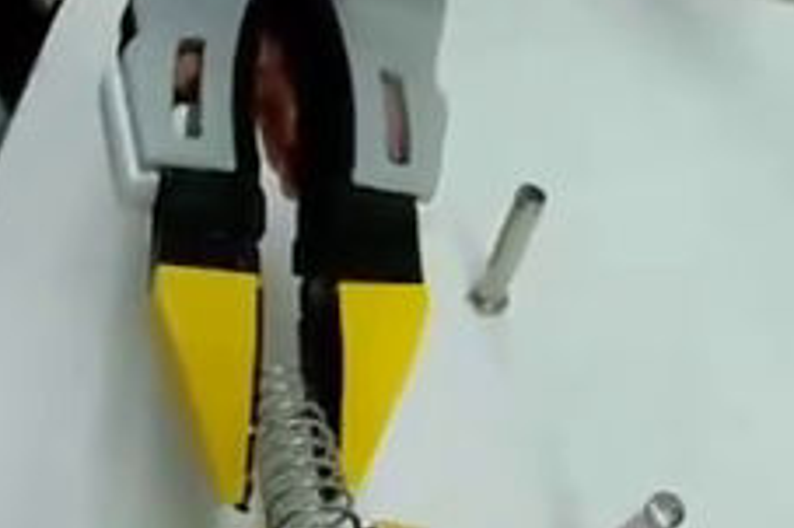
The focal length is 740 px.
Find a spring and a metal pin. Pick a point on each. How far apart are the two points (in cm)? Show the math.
Spring: at (313, 522), depth ≈ 12.5 cm
Metal pin: at (491, 291), depth ≈ 28.5 cm
Difference in the image plane ≈ 7.9 cm
Depth difference = 28.5 - 12.5 = 16.0 cm
Straight-line distance = sqrt(difference in the image plane^2 + depth difference^2) = sqrt(7.9^2 + 16.0^2) = 17.8 cm
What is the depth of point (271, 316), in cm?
28.2
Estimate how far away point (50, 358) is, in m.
0.252
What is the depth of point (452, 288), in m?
0.298
